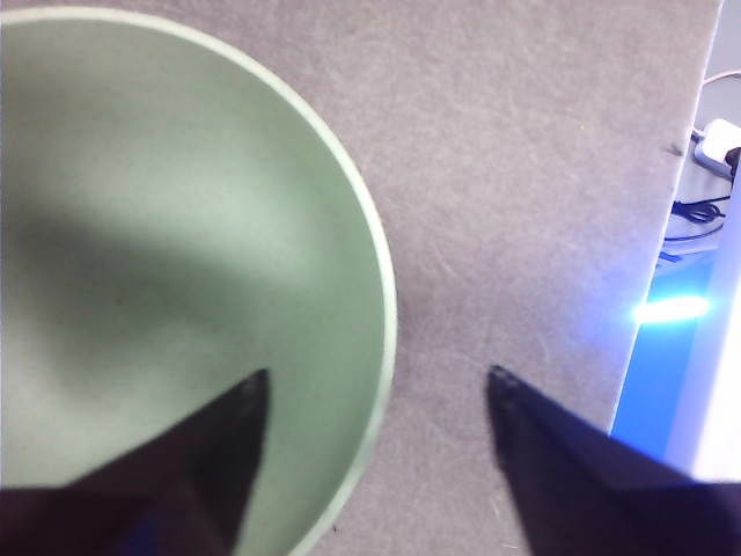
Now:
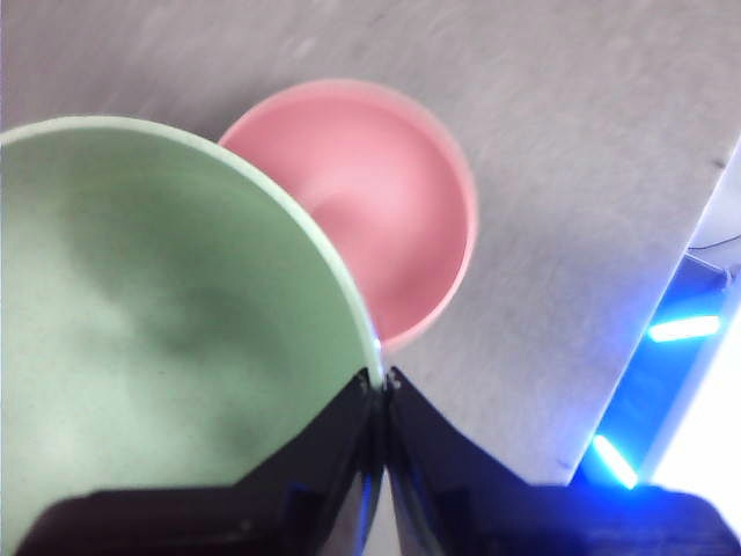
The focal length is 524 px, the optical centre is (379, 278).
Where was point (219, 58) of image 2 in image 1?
out of view
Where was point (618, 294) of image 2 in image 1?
[580, 347]
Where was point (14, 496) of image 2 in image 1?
out of view
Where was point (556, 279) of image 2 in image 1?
[495, 339]
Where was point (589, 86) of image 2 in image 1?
[495, 61]
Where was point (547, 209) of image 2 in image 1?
[466, 241]
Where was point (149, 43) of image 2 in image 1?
out of view
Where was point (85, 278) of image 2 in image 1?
out of view
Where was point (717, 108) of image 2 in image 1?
[661, 76]
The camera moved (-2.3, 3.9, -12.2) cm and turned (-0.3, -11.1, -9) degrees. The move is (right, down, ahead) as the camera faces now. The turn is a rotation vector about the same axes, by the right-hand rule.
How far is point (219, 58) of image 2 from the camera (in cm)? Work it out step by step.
Match in image 1: out of view, so can't triangulate
Estimated depth ≈ 40.1 cm
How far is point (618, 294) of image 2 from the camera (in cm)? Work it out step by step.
Match in image 1: (580, 347)
Lens distortion: small
Without the rotation = (580, 347) rotated by (0.3, 11.1, 9) degrees = (692, 393)
Parallax in y = 393 − 294 = 99 px
Pixels from centre = 393 − 278 = 115 px
Depth = (focal length × move down − pixels from centre × move ahead) / parallax = (524 × 3.9 − 115 × (-12.2)) / 99 = (2043.6 − (-1403)) / 99 = 3446.6 / 99 = 34.8 cm
